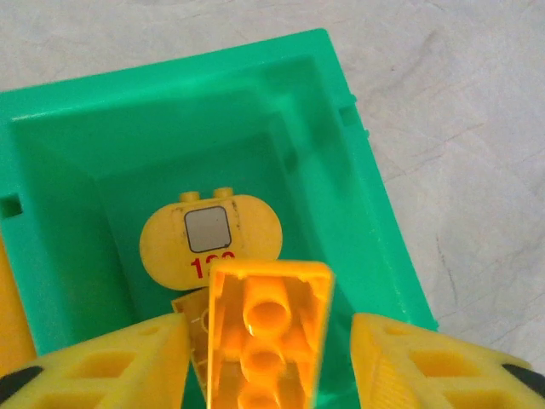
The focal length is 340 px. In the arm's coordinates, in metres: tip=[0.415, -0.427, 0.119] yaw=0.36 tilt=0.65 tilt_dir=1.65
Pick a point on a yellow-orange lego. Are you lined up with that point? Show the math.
Yellow-orange lego: pixel (268, 336)
Spot straight below the gripper: (270, 332)
Error right in the picture ~ -0.001 m
Error up in the picture ~ -0.002 m
Picture right, in the arm's axes = (cos(yaw), sin(yaw)) = (cos(0.36), sin(0.36)) = (0.936, 0.352)
Picture up, in the arm's axes = (-sin(yaw), cos(yaw)) = (-0.352, 0.936)
Move = error right * picture right + error up * picture up = -0.001 * (0.936, 0.352) + (-0.002) * (-0.352, 0.936) = (0.000, -0.002) m
New position = tip + move = (0.415, -0.427) + (0.000, -0.002) = (0.415, -0.429) m
Distance to move = sqrt(0.000**2 + (-0.002)**2) = 0.002 m
Lined up (within 0.02 m)? 0.002 < 0.02, so yes
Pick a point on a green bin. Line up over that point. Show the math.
Green bin: pixel (358, 221)
Spot straight below the gripper: (270, 332)
Error right in the picture ~ 0.039 m
Error up in the picture ~ 0.033 m
Picture right, in the arm's axes = (cos(yaw), sin(yaw)) = (cos(0.36), sin(0.36)) = (0.936, 0.352)
Picture up, in the arm's axes = (-sin(yaw), cos(yaw)) = (-0.352, 0.936)
Move = error right * picture right + error up * picture up = 0.039 * (0.936, 0.352) + 0.033 * (-0.352, 0.936) = (0.025, 0.045) m
New position = tip + move = (0.415, -0.427) + (0.025, 0.045) = (0.440, -0.382) m
Distance to move = sqrt(0.025**2 + 0.045**2) = 0.051 m
Lined up before the move (within 0.02 m)? 0.051 >= 0.02, so no
